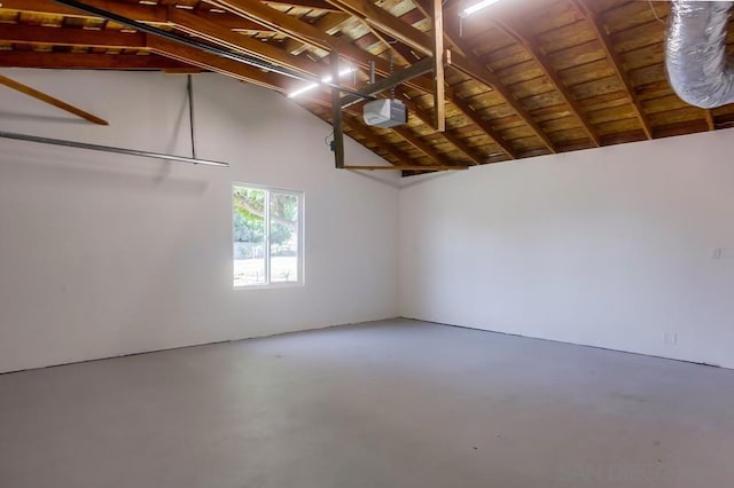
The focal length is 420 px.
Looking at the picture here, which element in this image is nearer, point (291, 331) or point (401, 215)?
point (291, 331)

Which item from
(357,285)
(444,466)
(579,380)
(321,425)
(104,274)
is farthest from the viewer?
(357,285)

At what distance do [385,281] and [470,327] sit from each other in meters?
1.92

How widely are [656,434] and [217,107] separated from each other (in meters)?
6.39

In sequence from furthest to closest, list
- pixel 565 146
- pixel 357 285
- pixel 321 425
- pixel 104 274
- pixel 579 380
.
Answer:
pixel 357 285 > pixel 565 146 > pixel 104 274 > pixel 579 380 > pixel 321 425

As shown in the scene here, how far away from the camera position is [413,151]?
7914 mm

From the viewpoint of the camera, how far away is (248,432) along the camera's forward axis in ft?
10.2

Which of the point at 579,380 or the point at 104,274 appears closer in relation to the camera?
the point at 579,380

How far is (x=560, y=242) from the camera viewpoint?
6375mm

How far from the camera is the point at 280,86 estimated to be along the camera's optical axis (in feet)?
18.6

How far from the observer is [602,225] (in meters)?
5.96

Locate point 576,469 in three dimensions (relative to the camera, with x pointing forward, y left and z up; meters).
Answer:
(2.60, -1.30, -1.40)

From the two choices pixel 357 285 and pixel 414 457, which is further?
pixel 357 285

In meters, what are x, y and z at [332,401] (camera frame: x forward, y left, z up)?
(3.74, 0.31, -1.41)

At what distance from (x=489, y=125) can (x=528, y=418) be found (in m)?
4.46

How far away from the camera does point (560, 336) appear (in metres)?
6.34

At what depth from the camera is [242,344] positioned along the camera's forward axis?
19.8 feet

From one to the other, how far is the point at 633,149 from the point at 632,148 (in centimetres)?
2

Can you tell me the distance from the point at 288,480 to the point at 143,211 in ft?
14.3

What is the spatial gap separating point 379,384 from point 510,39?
393cm

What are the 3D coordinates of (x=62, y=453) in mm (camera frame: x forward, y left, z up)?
(2795, 2030, -1396)

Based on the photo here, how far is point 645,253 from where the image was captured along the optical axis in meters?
5.57

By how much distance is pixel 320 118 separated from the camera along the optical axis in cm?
747
